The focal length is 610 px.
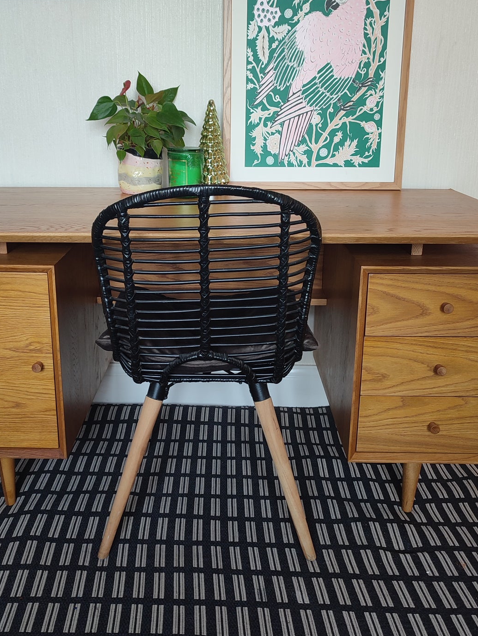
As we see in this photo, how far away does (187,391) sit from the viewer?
79.9 inches

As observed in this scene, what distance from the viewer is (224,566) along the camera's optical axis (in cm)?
137

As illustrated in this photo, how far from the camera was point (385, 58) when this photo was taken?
66.2 inches

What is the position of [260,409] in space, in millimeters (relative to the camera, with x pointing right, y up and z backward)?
(47, -201, -1360)

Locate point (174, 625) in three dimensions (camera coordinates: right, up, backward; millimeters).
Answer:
(-127, -602, -1218)

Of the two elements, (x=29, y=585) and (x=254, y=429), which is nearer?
(x=29, y=585)

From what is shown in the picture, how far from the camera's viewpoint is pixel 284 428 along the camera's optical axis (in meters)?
1.93

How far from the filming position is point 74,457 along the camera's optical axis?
1759 millimetres

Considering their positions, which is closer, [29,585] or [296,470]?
[29,585]

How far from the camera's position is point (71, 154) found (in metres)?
1.76

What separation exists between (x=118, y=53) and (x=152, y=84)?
0.13 meters

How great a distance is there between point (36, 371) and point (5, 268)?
24 cm

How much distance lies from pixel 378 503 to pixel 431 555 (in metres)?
0.20

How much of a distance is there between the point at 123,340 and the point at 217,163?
0.61m

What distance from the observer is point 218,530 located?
4.87 feet

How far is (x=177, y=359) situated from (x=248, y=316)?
177 millimetres

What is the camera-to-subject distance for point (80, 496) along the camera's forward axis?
1593mm

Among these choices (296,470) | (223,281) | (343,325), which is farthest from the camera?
(296,470)

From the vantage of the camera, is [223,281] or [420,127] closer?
[223,281]

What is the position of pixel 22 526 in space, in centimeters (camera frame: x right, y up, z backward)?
(-52, -50, -147)

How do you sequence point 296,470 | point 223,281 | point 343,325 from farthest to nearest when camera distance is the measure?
point 296,470 > point 343,325 > point 223,281

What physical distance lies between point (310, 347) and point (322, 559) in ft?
1.60

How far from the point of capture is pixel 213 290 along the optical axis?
1164mm
